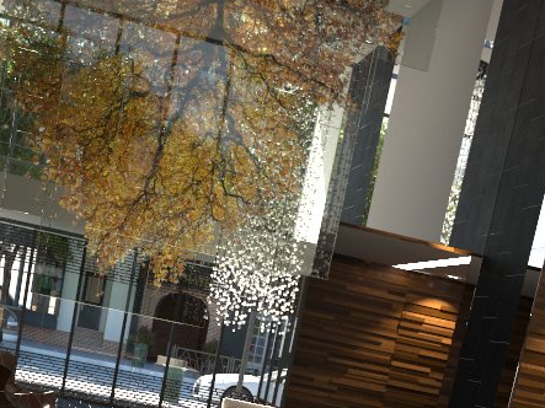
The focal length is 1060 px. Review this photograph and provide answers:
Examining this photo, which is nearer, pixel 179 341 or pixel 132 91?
pixel 132 91

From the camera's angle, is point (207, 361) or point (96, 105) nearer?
point (96, 105)

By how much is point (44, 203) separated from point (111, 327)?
1.41 meters

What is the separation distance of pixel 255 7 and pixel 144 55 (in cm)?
91

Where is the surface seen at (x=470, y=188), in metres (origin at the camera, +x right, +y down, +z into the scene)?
(1.76, -0.12, 10.01)

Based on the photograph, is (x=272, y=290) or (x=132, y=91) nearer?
(x=132, y=91)

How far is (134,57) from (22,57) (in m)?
0.81

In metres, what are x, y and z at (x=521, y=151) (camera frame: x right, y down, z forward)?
(2.14, -0.42, 9.78)

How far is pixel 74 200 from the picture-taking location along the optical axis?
8477mm

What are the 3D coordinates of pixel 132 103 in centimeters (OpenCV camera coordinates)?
(-105, -70, 862)

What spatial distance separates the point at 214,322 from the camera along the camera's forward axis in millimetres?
9504

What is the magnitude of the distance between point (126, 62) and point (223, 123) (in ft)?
2.72

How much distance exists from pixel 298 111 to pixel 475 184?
207 centimetres

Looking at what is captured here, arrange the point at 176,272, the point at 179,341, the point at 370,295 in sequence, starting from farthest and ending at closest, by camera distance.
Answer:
1. the point at 370,295
2. the point at 179,341
3. the point at 176,272

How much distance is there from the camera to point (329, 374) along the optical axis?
12625mm

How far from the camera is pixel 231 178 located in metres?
8.70

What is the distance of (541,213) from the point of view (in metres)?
8.95

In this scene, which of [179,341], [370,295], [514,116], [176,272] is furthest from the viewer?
[370,295]

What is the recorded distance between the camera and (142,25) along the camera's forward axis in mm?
8686

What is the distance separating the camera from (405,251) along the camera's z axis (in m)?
11.1

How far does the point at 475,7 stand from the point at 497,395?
11.1 ft

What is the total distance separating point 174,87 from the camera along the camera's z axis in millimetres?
8688

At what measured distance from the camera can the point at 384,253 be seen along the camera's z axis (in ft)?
38.4
